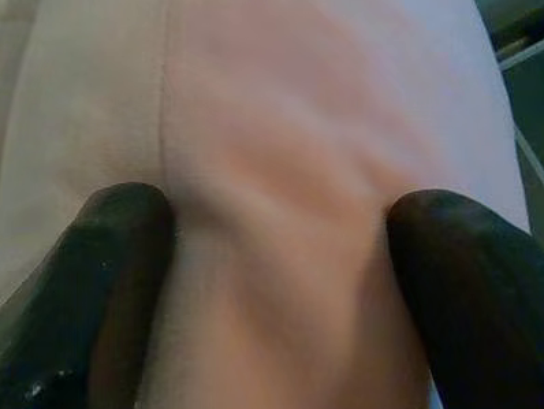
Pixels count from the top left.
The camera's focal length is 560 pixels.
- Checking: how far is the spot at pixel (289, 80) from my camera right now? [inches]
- Around 4.2 inches.
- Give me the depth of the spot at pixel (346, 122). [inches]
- Roughly 4.2 inches from the viewpoint.
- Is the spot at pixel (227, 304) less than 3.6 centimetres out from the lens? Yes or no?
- No
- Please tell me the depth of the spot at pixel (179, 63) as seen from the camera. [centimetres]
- 10.8 centimetres.
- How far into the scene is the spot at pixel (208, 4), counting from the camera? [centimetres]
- 11.5 centimetres or so.
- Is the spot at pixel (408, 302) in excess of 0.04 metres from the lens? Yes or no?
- Yes
